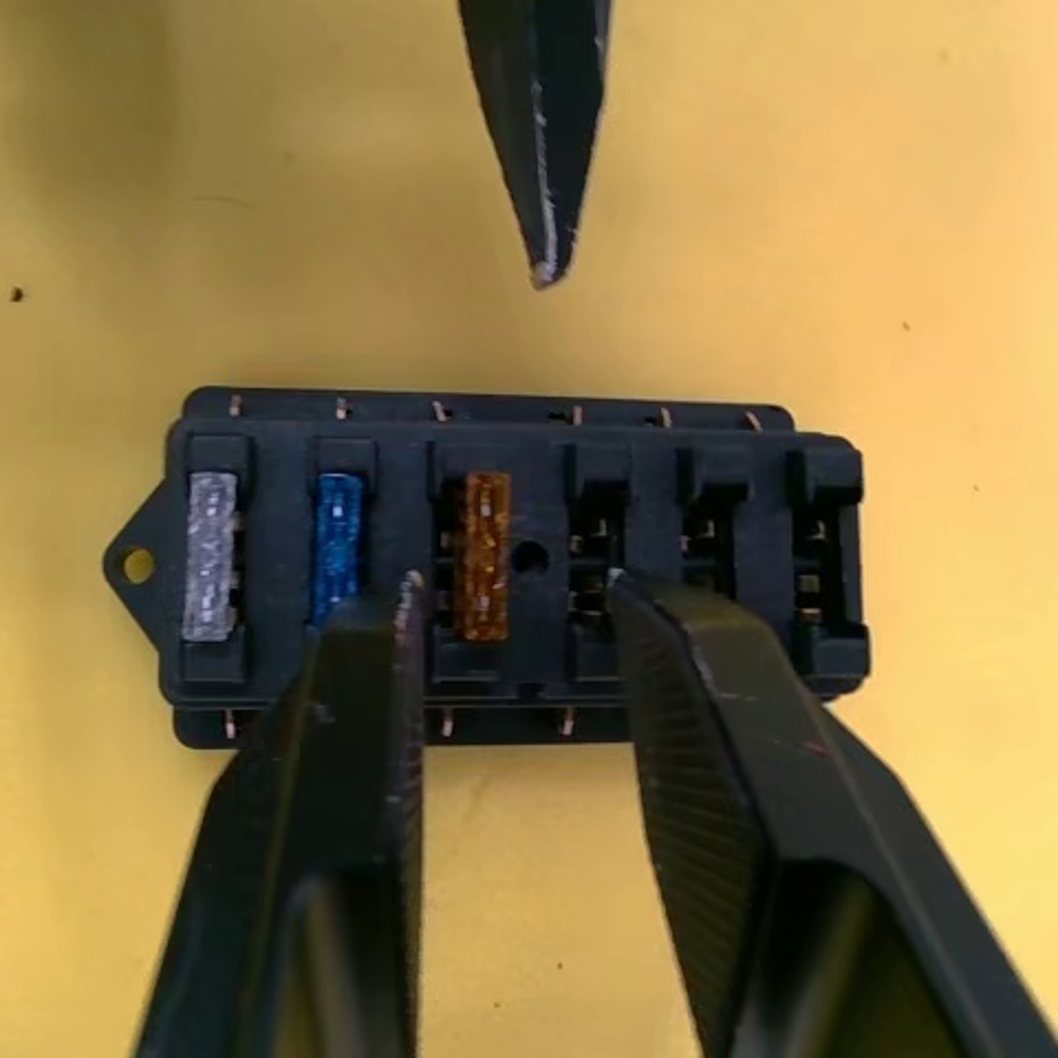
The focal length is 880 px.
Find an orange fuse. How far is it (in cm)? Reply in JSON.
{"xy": [481, 600], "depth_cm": 10.7}
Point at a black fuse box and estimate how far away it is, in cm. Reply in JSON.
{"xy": [728, 501], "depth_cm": 11.5}
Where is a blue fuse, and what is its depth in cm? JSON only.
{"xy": [340, 490], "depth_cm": 10.7}
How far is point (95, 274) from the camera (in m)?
0.128
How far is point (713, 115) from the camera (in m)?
0.145
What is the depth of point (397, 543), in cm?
11.0
